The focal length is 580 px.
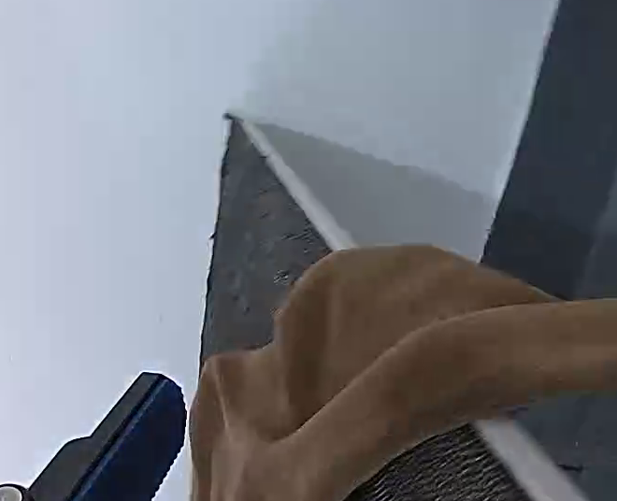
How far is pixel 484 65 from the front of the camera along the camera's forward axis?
27.76 inches

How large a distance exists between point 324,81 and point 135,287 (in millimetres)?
349

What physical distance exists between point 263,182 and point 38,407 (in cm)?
50.2

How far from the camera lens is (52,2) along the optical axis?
556 mm

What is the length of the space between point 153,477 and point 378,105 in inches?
25.45

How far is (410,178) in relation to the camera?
74.2 cm

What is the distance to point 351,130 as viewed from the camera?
703 millimetres

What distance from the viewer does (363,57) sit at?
0.672 metres

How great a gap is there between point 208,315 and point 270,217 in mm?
294

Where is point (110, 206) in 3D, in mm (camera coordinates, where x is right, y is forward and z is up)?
(-241, 666, 49)

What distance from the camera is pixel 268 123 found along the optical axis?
0.677 m

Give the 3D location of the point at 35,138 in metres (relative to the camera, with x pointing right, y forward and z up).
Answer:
(-0.324, 0.608, 0.119)

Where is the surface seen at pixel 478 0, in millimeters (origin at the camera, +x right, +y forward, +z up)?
(212, 669, 324)

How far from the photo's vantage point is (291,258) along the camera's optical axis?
15.76 inches

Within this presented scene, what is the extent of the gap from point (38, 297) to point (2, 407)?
0.186 m

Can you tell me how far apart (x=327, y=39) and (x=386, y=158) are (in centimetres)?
17.2

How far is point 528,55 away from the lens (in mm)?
708

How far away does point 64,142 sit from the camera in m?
0.622
